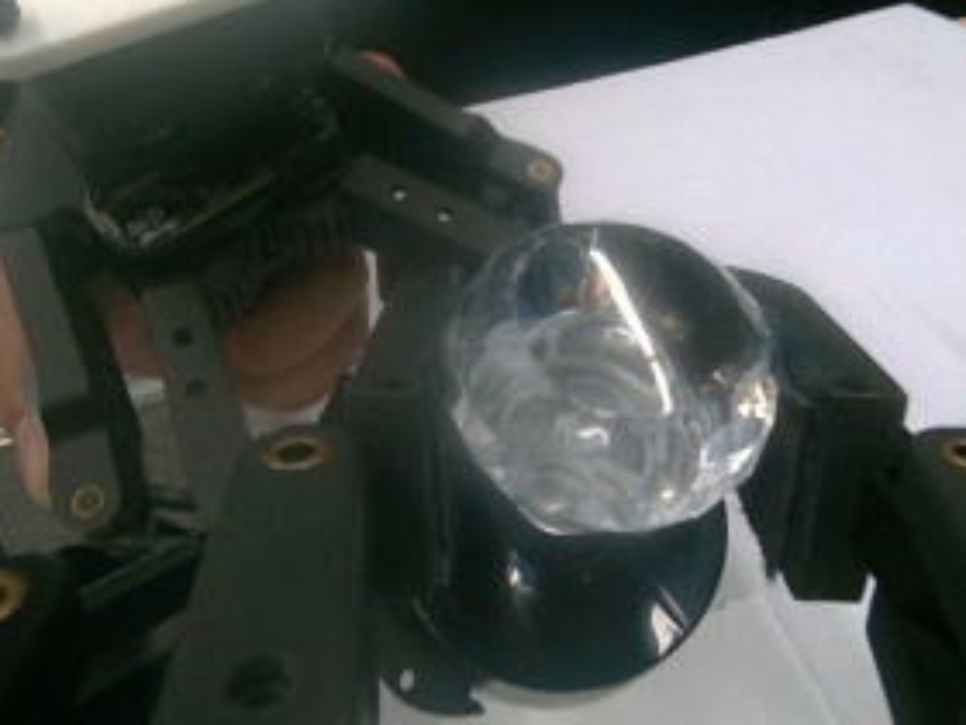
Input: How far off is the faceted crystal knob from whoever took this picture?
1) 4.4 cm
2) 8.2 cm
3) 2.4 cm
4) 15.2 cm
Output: 2
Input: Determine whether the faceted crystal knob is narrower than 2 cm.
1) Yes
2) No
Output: 2
